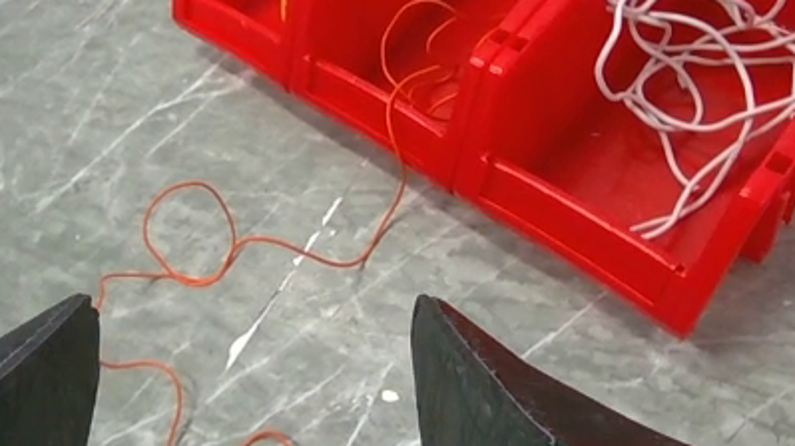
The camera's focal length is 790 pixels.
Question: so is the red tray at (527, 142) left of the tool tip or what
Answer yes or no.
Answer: no

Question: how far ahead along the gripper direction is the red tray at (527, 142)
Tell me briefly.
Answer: The axial distance from the jaws to the red tray at (527, 142) is 184 mm.

